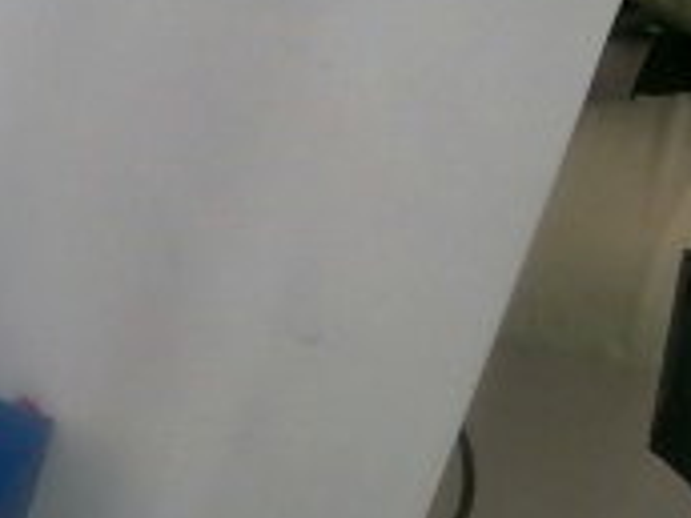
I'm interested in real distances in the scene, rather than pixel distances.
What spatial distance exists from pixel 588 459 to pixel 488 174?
74.9 cm

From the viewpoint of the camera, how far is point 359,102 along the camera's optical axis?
0.981 ft

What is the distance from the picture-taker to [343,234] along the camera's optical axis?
30.2cm

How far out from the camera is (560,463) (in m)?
0.98

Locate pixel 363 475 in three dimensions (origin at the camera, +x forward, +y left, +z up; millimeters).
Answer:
(310, -5, -75)

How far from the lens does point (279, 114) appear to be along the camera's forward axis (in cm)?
29.6

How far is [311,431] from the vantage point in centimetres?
30.7

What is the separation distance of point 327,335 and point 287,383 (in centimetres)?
2.2

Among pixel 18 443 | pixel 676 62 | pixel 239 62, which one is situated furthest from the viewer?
pixel 676 62

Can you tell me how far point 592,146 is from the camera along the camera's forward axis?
455mm

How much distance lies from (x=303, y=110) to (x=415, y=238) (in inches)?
2.29

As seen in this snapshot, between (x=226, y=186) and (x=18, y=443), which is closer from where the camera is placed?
(x=18, y=443)

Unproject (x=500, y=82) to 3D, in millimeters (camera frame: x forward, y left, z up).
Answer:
(304, -51, 60)

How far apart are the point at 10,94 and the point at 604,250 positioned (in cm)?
28.7

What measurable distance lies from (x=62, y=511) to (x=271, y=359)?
9.3cm

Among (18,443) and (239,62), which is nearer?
(18,443)

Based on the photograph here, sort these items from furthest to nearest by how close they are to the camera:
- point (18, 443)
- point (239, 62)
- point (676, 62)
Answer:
1. point (676, 62)
2. point (239, 62)
3. point (18, 443)

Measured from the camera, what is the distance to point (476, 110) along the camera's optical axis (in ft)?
1.00

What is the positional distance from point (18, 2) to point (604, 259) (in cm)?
29.4

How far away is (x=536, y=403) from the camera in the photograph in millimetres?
970

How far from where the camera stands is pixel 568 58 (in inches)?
12.04

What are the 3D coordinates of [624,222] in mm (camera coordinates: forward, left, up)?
(439, -130, 18)

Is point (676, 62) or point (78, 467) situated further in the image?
point (676, 62)
